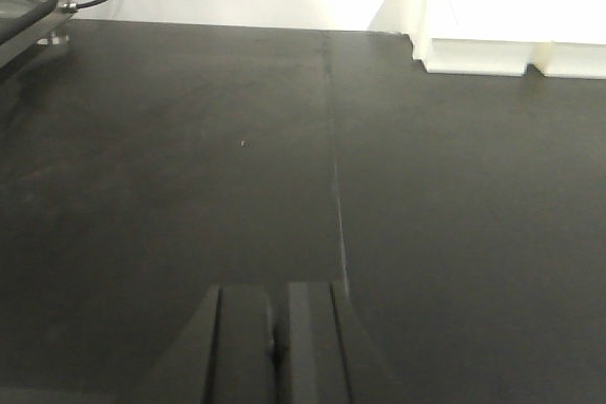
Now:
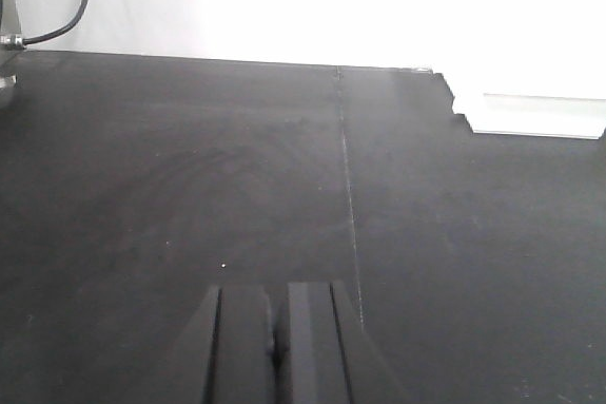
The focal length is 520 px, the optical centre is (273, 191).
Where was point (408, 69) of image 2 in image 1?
[381, 32]
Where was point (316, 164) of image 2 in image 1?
[305, 91]
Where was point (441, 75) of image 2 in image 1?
[407, 35]
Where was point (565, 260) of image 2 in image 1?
[477, 142]
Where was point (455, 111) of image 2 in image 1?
[415, 57]
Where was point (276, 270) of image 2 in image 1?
[275, 147]
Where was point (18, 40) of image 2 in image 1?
[72, 5]
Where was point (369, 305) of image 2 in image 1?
[337, 163]
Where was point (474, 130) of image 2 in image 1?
[428, 70]
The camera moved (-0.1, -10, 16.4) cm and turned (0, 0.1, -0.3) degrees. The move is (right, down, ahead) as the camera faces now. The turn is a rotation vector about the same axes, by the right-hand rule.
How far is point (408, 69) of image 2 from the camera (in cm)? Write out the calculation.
Match in image 1: (381, 32)
Lens distortion: small
With the camera's turn undone = (381, 32) rotated by (0, -0.1, 0.3) degrees = (381, 33)
Parallax in y = 33 − 69 = -36 px
Pixels from centre = 33 − 191 = -158 px
Depth = (focal length × move down − pixels from centre × move ahead) ÷ parallax = (520 × (-10) − (-158) × 16.4) ÷ (-36) = (-5200 − (-2591.2)) ÷ (-36) = -2608.8 ÷ (-36) = 72.5 cm
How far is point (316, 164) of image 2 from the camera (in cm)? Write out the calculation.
Match in image 1: (305, 91)
Lens distortion: small
With the camera's turn undone = (305, 91) rotated by (0, -0.1, 0.3) degrees = (305, 91)
Parallax in y = 91 − 164 = -73 px
Pixels from centre = 91 − 191 = -100 px
Depth = (focal length × move down − pixels from centre × move ahead) ÷ parallax = (520 × (-10) − (-100) × 16.4) ÷ (-73) = (-5200 − (-1640)) ÷ (-73) = -3560 ÷ (-73) = 48.8 cm
